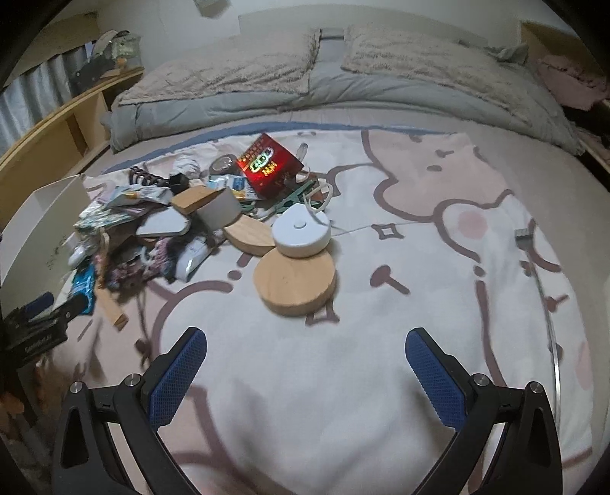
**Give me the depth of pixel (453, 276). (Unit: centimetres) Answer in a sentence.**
Looking through the camera, pixel (453, 276) is about 18.0 centimetres away.

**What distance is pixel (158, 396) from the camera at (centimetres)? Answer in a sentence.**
Relative to the camera, pixel (158, 396) sits at a depth of 5.9 centimetres.

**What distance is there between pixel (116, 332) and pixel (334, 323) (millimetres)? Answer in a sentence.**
The distance separating pixel (116, 332) and pixel (334, 323) is roughly 216 millimetres.

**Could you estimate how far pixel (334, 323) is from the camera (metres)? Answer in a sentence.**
Along the camera's viewing axis, pixel (334, 323) is 0.169 metres out.

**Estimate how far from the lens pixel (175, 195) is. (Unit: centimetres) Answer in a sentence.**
From the viewpoint of this photo, pixel (175, 195) is 25.6 centimetres away.

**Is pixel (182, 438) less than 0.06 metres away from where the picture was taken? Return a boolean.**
False

